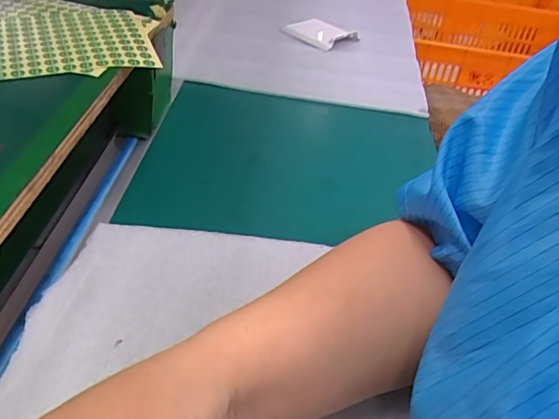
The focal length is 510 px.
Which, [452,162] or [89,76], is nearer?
[452,162]

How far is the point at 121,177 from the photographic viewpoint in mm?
460

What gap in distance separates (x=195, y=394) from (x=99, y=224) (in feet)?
0.819

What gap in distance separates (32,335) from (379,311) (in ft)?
0.713

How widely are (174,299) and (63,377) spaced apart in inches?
3.31

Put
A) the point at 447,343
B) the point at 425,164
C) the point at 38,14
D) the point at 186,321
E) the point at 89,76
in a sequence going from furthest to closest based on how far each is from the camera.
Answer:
the point at 425,164 → the point at 38,14 → the point at 89,76 → the point at 186,321 → the point at 447,343

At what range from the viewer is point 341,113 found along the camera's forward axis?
60.7 centimetres

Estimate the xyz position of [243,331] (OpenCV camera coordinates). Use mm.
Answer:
(-16, 55, 230)

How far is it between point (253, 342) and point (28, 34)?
1.158ft

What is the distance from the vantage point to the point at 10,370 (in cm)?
29.9

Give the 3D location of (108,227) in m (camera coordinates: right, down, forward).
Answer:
(-0.136, 0.014, 0.402)

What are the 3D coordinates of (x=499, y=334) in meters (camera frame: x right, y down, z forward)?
(0.094, 0.054, 0.216)

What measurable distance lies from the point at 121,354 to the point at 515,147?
0.866 ft

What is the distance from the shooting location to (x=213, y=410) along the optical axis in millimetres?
188

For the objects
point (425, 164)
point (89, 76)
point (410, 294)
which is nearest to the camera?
point (410, 294)

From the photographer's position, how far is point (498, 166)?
0.273 metres

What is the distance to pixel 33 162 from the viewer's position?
0.295m

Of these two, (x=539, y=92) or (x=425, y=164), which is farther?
(x=425, y=164)

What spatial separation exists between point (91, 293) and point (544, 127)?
0.993ft

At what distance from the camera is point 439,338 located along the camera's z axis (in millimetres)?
240

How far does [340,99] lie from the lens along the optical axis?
24.16 inches

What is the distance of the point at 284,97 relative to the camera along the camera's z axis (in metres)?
0.611
